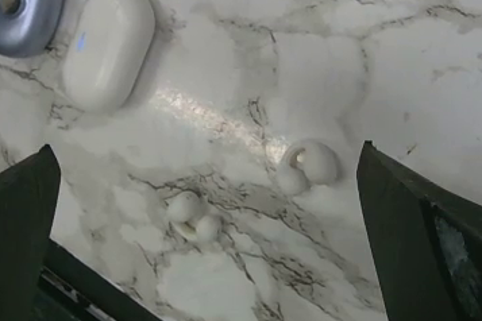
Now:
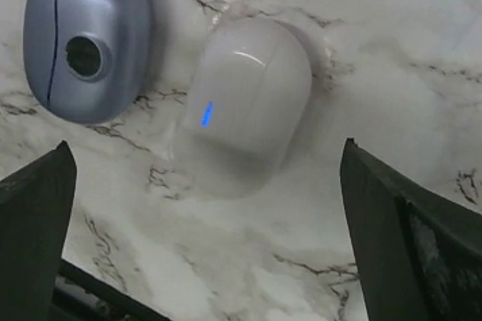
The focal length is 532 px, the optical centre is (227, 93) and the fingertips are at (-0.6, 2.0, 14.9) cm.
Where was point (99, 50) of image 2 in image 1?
out of view
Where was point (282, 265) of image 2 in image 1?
[133, 182]
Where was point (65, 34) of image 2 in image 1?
out of view
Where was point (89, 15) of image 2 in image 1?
out of view
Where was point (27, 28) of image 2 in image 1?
out of view
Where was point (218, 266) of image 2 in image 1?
[88, 186]
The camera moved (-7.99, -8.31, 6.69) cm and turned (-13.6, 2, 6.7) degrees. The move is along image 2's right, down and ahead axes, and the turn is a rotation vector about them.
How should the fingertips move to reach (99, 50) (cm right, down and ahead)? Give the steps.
In image 1: out of view, so can't triangulate
Depth by eye ≈ 18.2 cm
Right of the camera = (x − centre x) × depth / focal length = (99 − 227) × 18.2 / 532 = -4.4 cm
Down from the camera = (y − centre y) × depth / focal length = (50 − 93) × 18.2 / 532 = -1.5 cm
From the fingertips = (right, down, depth) − fingertips = (-4.4, -1.5, 18.2) − (-0.6, 2.0, 14.9) = (-3.8, -3.5, 3.3) cm
Between the fingers? no
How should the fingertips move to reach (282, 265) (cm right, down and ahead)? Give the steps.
In image 1: (133, 182)
Lens distortion: small
Without the rotation = (133, 182) rotated by (13.6, -2, -6.7) degrees = (119, 67)
Disparity in y = 67 − 265 = -198 px
Pixels from centre = 67 − 93 = -26 px
Depth = (focal length × move down − pixels from centre × move ahead) / disparity = (532 × (-8.31) − (-26) × 6.69) / (-198) = (-4420.92 − (-173.94)) / (-198) = -4246.98 / (-198) = 21.4 cm
Right of the camera = (x − centre x) × depth / focal length = (282 − 227) × 21.4 / 532 = 2.2 cm
Down from the camera = (y − centre y) × depth / focal length = (265 − 93) × 21.4 / 532 = 6.9 cm
From the fingertips = (right, down, depth) − fingertips = (2.2, 6.9, 21.4) − (-0.6, 2.0, 14.9) = (2.8, 4.9, 6.5) cm
Between the fingers? no
